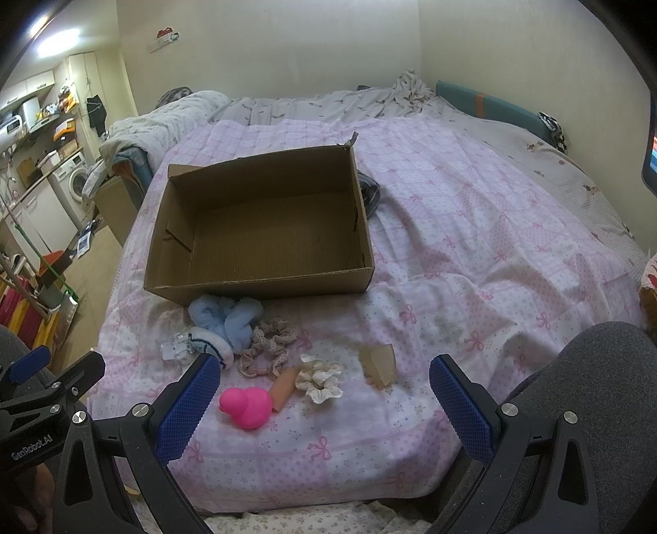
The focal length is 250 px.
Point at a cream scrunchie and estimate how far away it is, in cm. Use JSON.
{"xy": [320, 378], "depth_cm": 22.9}
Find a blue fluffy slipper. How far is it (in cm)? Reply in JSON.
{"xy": [225, 318], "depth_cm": 27.9}
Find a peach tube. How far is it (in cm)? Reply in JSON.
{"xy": [283, 388], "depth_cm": 24.5}
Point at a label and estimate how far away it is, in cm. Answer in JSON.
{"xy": [176, 349], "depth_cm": 28.4}
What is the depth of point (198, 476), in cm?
17.9
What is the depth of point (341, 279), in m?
0.273
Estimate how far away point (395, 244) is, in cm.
39.4
